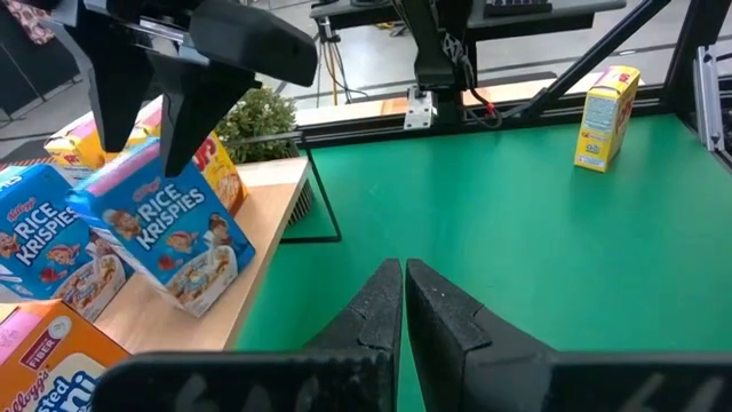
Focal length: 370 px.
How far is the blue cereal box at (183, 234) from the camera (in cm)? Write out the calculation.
True span ≈ 12.7 cm
Opposite edges: (108, 163), (231, 280)
Span in pixels = sqrt((231 - 108)^2 + (280 - 163)^2) = 170 px
Distance = focal length * true span / span in pixels = 370 * 12.7 / 170 = 27.6 cm
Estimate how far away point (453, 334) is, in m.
0.063
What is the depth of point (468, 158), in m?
0.620
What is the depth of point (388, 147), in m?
0.695
